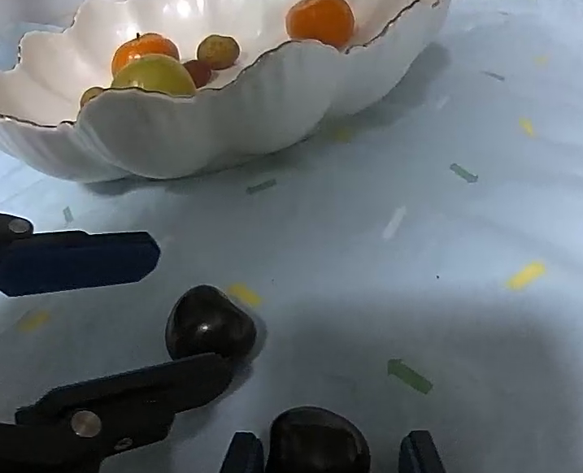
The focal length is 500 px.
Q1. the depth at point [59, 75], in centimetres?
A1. Roughly 32.0 centimetres.

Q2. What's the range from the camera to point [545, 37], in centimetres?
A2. Roughly 31.5 centimetres.

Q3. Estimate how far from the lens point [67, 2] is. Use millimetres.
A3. Roughly 386 millimetres.

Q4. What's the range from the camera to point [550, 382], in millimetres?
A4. Roughly 127 millimetres.

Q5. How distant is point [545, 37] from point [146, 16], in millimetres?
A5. Roughly 303 millimetres.

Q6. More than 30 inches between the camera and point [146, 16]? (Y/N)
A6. N.

